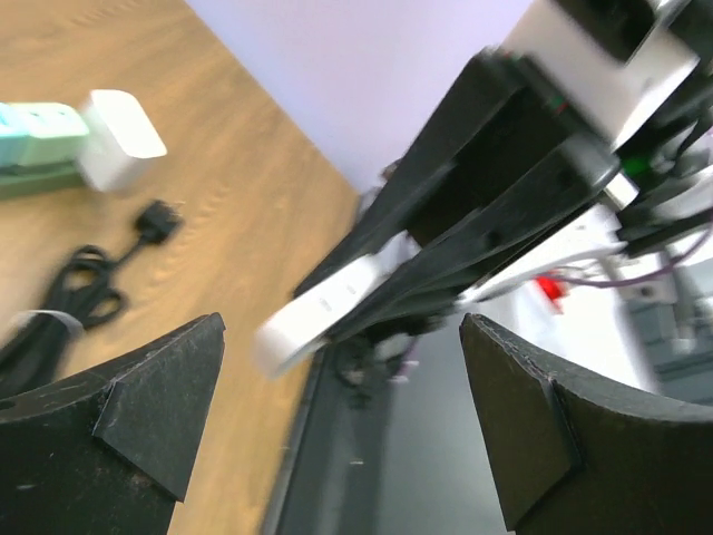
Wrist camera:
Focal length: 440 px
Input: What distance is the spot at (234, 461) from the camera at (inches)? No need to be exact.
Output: 15
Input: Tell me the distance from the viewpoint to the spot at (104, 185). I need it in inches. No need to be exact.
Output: 13
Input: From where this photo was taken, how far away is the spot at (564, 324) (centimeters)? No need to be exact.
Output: 101
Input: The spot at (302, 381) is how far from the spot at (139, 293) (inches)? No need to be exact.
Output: 7
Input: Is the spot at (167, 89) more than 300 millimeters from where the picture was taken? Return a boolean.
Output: True
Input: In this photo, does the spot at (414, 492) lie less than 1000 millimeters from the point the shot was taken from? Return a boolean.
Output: True
